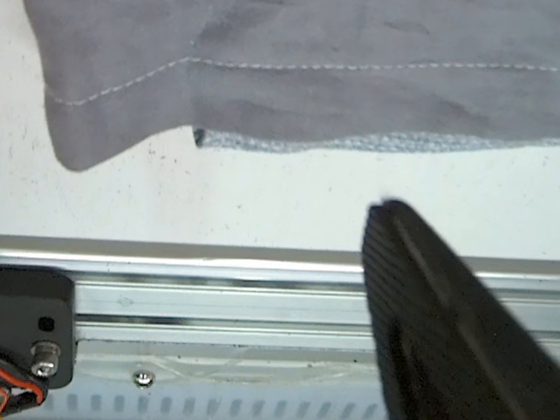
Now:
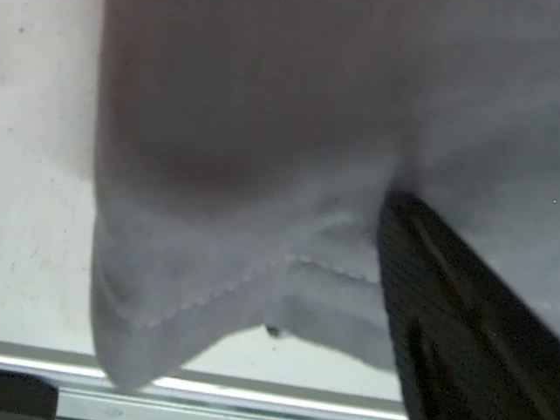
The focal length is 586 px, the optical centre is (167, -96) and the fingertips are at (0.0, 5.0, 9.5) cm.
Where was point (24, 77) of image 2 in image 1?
out of view
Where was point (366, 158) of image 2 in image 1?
out of view
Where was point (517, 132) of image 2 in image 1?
out of view
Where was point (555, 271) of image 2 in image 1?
[364, 29]
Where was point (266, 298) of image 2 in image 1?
[178, 100]
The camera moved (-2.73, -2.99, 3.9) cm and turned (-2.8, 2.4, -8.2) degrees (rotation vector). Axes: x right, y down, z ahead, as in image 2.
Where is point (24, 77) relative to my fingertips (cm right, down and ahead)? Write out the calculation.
Match in image 1: out of view, so can't triangulate
Estimated depth ≈ 10.9 cm
Right of the camera ≈ -2.6 cm
Down from the camera ≈ 3.0 cm
Offset = (right, down, depth) − fingertips = (-2.6, 3.0, 10.9) − (0.0, 5.0, 9.5) = (-2.6, -2.0, 1.4) cm
Between the fingers? no
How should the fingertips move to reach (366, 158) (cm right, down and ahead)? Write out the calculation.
Match in image 1: out of view, so can't triangulate
Estimated depth ≈ 9.6 cm
Right of the camera ≈ 3.3 cm
Down from the camera ≈ 3.9 cm
Offset = (right, down, depth) − fingertips = (3.3, 3.9, 9.6) − (0.0, 5.0, 9.5) = (3.3, -1.1, 0.1) cm
Between the fingers? maybe
